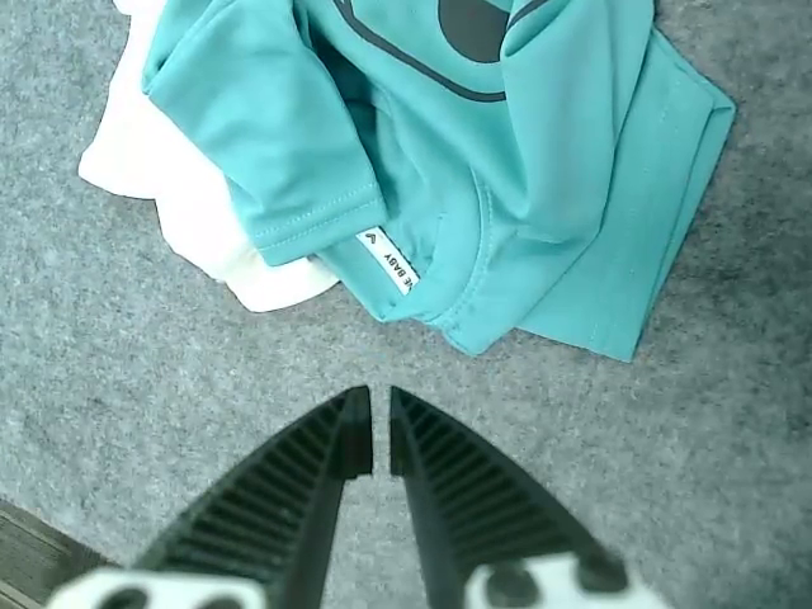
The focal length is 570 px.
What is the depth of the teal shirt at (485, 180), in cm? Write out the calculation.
Physical span ≈ 18.9 cm
Edge pixels: (229, 180), (708, 180)
Apparent span = 708 − 229 = 479 px
Distance = focal length × physical span ÷ apparent span = 570 × 18.9 ÷ 479 = 22.5 cm
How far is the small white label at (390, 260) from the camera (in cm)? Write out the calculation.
Physical span ≈ 3.2 cm
Edge pixels: (366, 230), (413, 287)
Apparent span = √((413 − 366)² + (287 − 230)²) = 74 px
Distance = focal length × physical span ÷ apparent span = 570 × 3.2 ÷ 74 = 24.6 cm
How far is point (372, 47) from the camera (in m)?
0.203
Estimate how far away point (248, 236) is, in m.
0.241
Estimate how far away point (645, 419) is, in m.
0.240
